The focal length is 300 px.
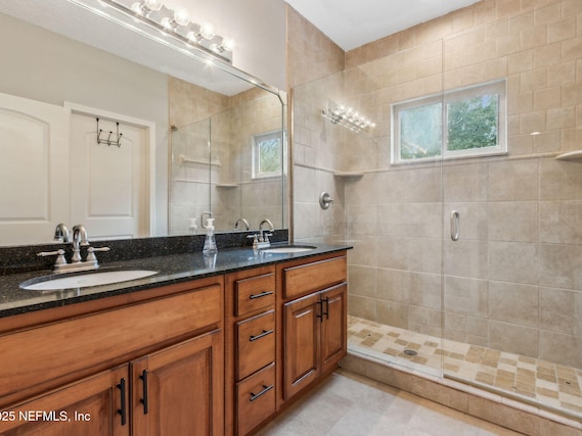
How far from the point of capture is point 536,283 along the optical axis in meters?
2.05

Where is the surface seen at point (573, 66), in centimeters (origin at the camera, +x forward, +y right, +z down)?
(189, 183, -98)

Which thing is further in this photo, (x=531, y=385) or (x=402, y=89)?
(x=402, y=89)

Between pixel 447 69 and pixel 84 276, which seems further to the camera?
pixel 447 69

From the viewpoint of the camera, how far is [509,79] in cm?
213

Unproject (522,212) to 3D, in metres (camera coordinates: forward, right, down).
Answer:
(2.10, 1.65, -0.04)

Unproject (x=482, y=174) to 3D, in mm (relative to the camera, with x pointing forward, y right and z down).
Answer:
(2236, 1452, -333)

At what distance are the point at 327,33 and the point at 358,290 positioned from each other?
2.37 metres

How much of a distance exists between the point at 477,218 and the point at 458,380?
1181 mm

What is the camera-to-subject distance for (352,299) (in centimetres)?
278

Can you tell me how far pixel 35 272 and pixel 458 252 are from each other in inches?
102

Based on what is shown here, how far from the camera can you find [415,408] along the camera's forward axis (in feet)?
5.55

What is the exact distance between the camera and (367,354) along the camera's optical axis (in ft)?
6.88

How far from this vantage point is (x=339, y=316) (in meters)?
1.95

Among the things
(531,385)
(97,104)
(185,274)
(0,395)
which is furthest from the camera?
(531,385)

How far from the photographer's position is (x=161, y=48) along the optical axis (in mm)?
1688

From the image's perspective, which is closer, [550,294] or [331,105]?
[550,294]

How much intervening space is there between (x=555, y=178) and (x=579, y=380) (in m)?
1.26

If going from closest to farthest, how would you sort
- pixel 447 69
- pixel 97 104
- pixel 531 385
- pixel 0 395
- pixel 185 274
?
pixel 0 395 < pixel 185 274 < pixel 97 104 < pixel 531 385 < pixel 447 69

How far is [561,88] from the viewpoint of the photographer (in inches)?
75.8

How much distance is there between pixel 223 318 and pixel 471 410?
147cm

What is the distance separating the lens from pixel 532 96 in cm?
203

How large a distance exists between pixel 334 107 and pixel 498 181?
1.44 metres
